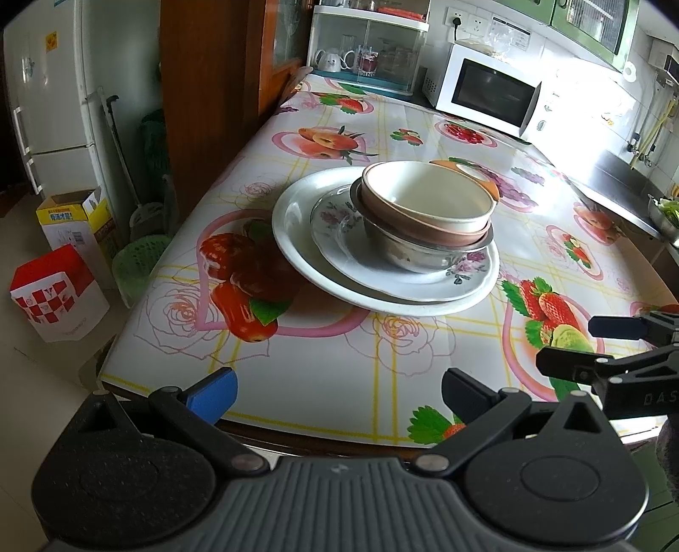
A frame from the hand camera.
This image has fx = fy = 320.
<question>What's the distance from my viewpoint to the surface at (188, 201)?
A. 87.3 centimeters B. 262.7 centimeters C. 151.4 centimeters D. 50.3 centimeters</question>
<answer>A.</answer>
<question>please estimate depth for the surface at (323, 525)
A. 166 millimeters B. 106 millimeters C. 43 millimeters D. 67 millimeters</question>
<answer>C.</answer>
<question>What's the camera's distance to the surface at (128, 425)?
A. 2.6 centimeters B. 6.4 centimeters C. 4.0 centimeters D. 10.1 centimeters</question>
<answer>B.</answer>
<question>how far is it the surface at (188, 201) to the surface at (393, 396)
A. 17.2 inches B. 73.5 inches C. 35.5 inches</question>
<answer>C.</answer>
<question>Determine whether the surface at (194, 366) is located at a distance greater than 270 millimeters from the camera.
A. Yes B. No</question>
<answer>B.</answer>
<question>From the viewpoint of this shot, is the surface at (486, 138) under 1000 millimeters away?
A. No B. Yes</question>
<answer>B.</answer>
